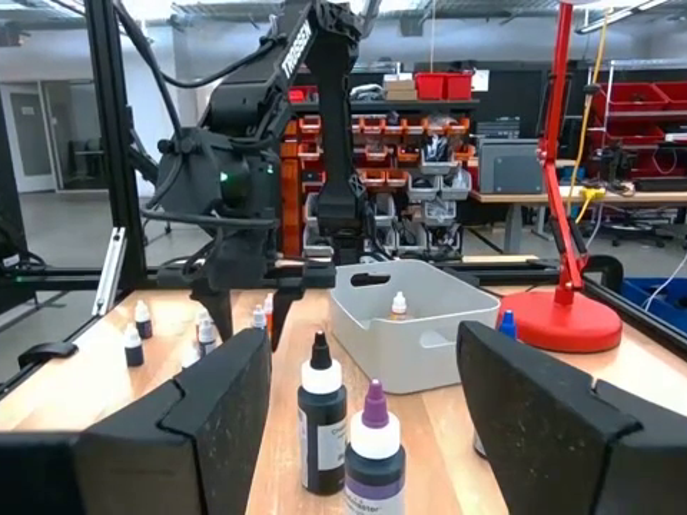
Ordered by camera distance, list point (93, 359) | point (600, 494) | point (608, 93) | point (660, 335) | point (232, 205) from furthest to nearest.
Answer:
1. point (608, 93)
2. point (660, 335)
3. point (93, 359)
4. point (232, 205)
5. point (600, 494)

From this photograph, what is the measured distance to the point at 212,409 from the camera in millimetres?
63

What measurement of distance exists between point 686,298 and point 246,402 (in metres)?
3.03

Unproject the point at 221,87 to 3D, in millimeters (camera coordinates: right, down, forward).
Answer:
(-124, -171, 460)

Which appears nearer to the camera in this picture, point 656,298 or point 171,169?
point 171,169

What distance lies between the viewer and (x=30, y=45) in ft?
15.08

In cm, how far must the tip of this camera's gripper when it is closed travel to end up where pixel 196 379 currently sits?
4.7

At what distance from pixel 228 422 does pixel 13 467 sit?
0.04 meters

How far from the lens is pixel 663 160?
313.3 cm

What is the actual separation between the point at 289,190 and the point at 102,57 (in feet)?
6.37

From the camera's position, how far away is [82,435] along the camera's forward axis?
3.3 cm

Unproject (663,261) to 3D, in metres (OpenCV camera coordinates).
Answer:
(2.441, 0.028, 3.632)

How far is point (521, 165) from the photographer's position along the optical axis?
2.31 meters

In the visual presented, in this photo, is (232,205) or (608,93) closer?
(232,205)

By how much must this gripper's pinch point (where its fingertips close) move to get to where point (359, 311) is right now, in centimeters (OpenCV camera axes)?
(1.6, 5.3, 51.0)

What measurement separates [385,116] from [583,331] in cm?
198.1

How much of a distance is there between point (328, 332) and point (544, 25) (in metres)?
5.29

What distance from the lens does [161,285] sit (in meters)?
0.74

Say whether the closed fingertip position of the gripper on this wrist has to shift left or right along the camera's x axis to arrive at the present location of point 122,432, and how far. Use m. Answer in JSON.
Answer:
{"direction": "left", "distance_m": 0.032}

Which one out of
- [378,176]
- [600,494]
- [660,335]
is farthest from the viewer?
[378,176]

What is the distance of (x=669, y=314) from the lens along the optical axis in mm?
2336

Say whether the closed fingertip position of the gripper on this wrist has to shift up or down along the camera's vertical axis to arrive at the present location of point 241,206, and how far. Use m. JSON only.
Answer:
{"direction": "up", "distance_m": 0.067}

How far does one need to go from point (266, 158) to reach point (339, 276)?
0.676 ft

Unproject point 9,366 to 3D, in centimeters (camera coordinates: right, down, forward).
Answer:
(-166.9, 54.6, 220.4)

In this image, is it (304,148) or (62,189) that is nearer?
(304,148)

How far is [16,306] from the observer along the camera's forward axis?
2.97 metres

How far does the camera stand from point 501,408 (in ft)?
0.28
